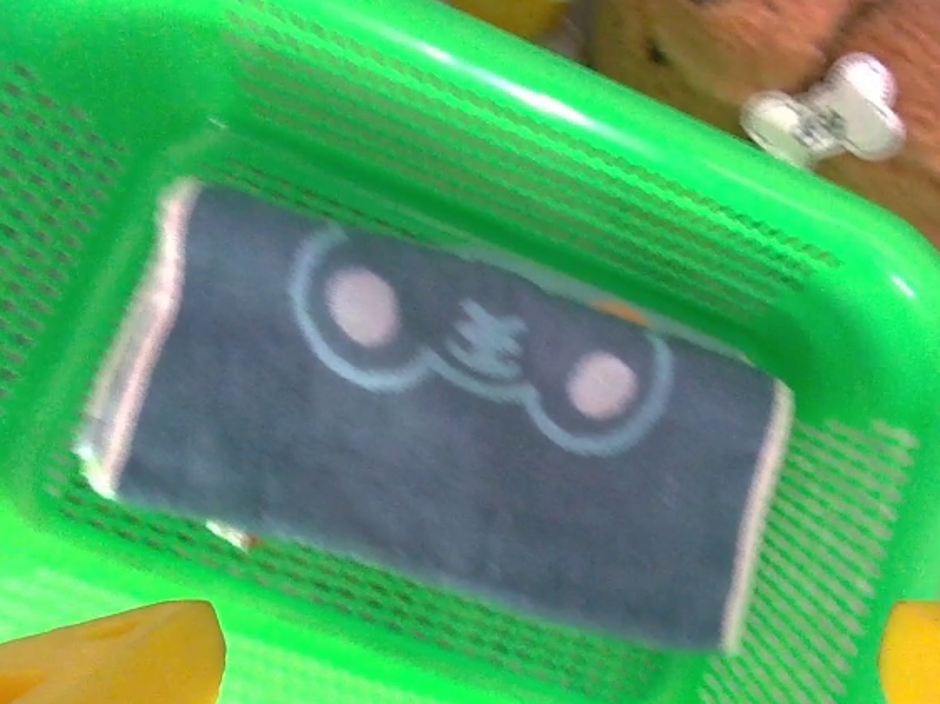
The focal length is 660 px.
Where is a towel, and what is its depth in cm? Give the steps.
Location: (463, 421)
Opposite edges: (120, 328), (765, 500)
Size in pixels = √((765 - 120)² + (500 - 328)²) = 668 px
Physical size ≈ 26.1 cm
Distance = focal length × physical size / size in pixels = 660 × 26.1 / 668 = 25.8 cm
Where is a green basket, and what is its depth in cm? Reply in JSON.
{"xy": [371, 109], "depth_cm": 24.9}
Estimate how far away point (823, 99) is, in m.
0.247
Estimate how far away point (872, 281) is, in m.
0.241
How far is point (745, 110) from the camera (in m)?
0.258
